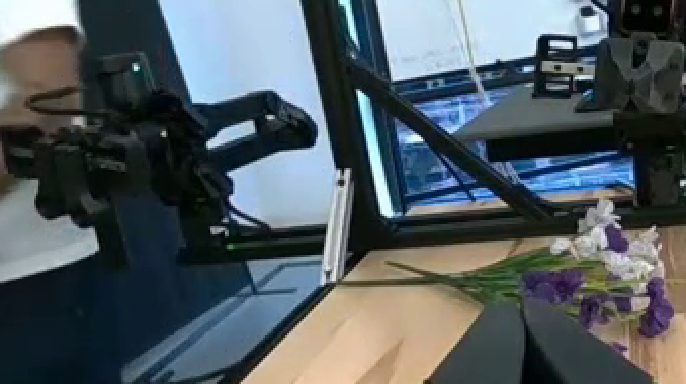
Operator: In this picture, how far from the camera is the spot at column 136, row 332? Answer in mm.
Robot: 2848 mm
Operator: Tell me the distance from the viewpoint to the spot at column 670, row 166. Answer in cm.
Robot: 68.6 cm
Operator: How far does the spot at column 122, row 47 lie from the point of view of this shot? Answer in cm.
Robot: 278.6 cm
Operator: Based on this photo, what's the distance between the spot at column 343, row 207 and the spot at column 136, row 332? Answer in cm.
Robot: 227.0 cm
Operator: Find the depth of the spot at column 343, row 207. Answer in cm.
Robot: 80.9 cm
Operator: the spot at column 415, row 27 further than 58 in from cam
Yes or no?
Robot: Yes
